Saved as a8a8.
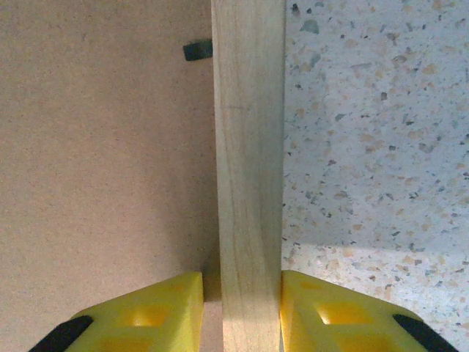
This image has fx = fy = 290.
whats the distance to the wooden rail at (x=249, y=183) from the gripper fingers 35 mm
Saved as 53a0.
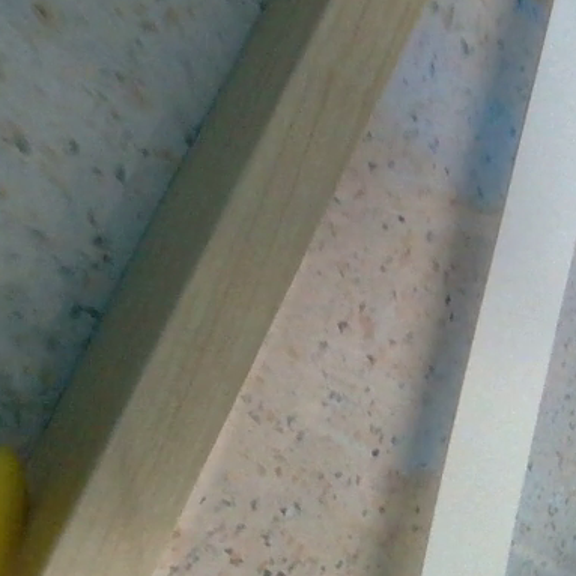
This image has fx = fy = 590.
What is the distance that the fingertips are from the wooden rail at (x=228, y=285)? 36 mm
